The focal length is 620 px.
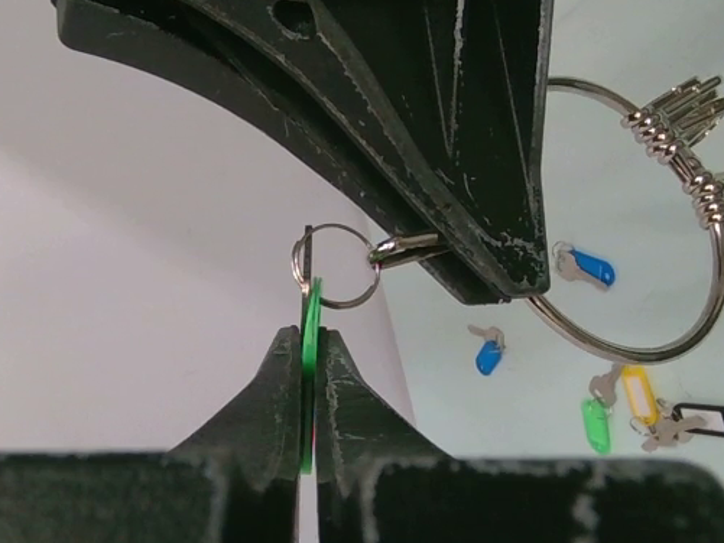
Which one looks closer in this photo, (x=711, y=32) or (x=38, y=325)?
(x=711, y=32)

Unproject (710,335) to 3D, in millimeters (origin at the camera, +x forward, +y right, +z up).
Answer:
(432, 232, -43)

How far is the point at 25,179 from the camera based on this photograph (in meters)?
0.637

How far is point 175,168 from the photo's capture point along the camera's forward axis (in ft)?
2.336

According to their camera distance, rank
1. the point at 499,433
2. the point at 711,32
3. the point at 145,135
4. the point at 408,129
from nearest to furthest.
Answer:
the point at 408,129 < the point at 711,32 < the point at 499,433 < the point at 145,135

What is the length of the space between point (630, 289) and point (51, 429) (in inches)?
22.12

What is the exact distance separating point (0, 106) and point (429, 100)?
65.5 centimetres

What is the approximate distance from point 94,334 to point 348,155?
1.933ft

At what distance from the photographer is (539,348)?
1.895 ft

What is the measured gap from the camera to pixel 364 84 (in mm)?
124

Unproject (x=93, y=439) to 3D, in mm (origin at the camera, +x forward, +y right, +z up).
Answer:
(640, -285, -178)

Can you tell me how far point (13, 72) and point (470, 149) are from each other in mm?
673

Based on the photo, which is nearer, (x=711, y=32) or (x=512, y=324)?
(x=711, y=32)

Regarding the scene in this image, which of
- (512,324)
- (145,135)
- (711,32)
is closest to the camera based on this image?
(711,32)

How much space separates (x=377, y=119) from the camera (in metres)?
0.127

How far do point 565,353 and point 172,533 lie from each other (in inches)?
21.76

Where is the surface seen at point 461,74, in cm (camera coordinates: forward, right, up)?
(13.9, 2.2, 4.4)

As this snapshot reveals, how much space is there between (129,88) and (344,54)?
2.157ft

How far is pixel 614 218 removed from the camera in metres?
0.478

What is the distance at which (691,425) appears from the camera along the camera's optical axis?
0.453m

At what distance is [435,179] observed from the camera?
5.26 inches

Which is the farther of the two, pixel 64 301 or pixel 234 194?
pixel 234 194

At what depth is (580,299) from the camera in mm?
525
